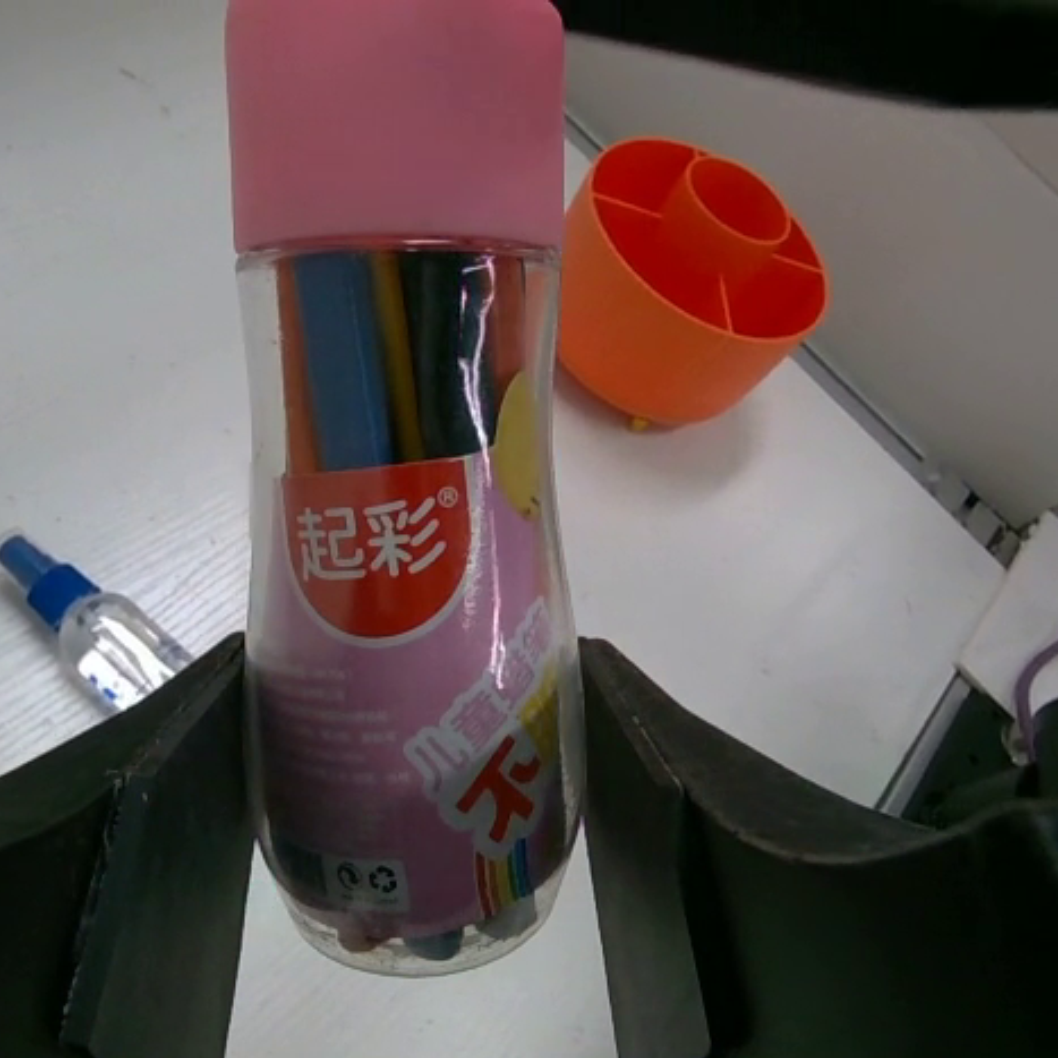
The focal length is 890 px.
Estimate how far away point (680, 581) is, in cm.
47.4
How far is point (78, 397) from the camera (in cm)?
39.9
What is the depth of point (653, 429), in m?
0.523
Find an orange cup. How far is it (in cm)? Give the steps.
Position in the image: (692, 272)
Endpoints: (575, 375), (765, 184)
Size in the image = √((765 - 575)² + (375 - 184)²) = 269 px
Actual size ≈ 13.7 cm
Depth = focal length · actual size / size in the image = 890 · 13.7 / 269 = 45.3 cm
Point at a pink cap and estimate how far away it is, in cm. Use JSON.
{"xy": [390, 118], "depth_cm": 9.0}
